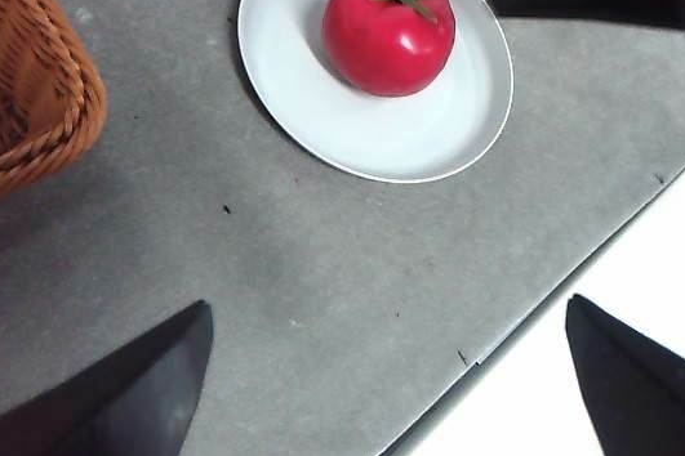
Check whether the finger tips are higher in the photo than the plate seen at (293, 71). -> no
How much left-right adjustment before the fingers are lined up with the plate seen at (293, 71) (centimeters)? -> left by 6.2
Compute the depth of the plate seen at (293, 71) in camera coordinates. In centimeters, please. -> 36.6
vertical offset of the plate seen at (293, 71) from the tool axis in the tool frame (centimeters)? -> up by 0.3
